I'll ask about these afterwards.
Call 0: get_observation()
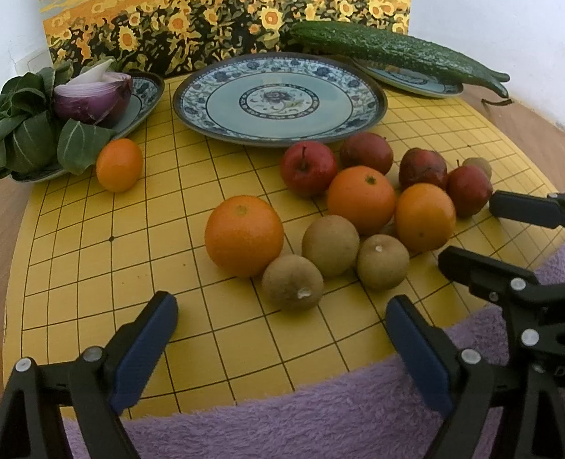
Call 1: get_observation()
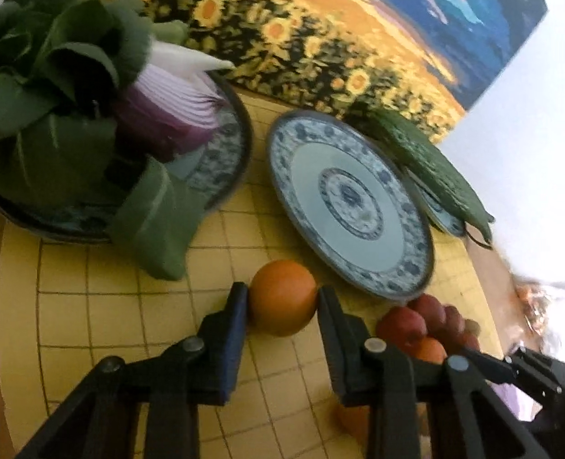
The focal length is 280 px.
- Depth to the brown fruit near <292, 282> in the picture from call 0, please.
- ~4.1 inches
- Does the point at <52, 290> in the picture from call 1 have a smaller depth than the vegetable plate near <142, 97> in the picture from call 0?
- yes
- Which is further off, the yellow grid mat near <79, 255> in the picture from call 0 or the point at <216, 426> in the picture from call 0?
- the yellow grid mat near <79, 255> in the picture from call 0
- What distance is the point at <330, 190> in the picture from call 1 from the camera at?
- ~8.2 inches
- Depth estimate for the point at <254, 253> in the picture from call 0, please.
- ~4.3 inches
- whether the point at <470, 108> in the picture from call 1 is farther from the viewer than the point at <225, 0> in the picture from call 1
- yes
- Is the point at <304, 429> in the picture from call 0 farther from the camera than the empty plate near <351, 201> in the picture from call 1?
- no
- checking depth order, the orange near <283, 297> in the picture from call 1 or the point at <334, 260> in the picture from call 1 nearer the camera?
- the orange near <283, 297> in the picture from call 1
